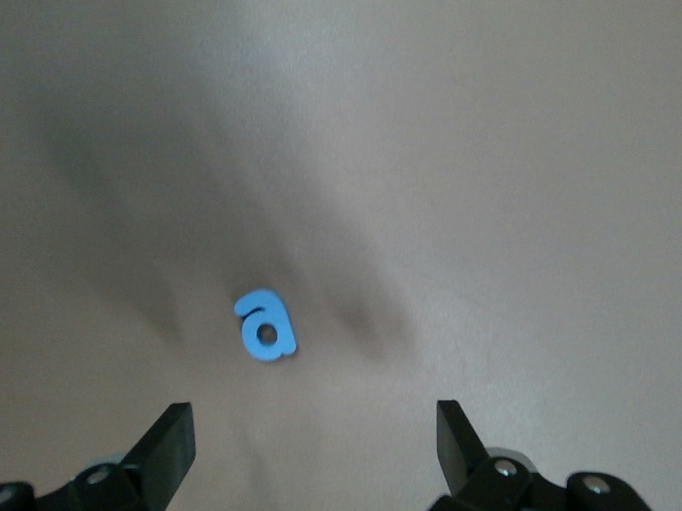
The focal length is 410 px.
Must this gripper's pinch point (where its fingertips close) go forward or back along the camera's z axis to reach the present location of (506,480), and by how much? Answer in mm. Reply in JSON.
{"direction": "back", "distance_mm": 65}

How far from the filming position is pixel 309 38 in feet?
0.662

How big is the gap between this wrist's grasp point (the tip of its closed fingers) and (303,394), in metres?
0.041

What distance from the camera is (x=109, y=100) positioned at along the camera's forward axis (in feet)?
0.652

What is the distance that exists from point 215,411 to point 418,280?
0.390 feet

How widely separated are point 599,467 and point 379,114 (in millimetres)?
210

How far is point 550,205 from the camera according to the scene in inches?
8.11

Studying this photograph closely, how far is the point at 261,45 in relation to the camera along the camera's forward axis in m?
0.201

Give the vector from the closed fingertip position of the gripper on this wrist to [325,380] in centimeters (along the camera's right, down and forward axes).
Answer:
(0.2, 0.1, 4.0)

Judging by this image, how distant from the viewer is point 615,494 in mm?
91

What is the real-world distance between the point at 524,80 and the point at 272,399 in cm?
20.3

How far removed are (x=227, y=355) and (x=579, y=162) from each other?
200mm

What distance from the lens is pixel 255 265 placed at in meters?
0.201

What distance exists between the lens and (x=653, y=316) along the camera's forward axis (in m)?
0.208

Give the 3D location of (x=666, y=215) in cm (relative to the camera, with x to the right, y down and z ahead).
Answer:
(16.4, -2.1, 20.8)

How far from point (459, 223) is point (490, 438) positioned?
10.9 centimetres

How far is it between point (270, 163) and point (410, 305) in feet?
0.322

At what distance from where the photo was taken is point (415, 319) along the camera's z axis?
20.5cm

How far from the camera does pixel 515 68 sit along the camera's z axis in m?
0.205

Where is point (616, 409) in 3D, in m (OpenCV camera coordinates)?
(0.139, 0.078, 0.208)

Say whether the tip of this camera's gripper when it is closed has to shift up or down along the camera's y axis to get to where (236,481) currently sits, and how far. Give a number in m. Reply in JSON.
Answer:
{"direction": "down", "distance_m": 0.052}

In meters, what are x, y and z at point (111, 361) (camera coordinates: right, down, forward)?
(-0.113, 0.051, 0.200)
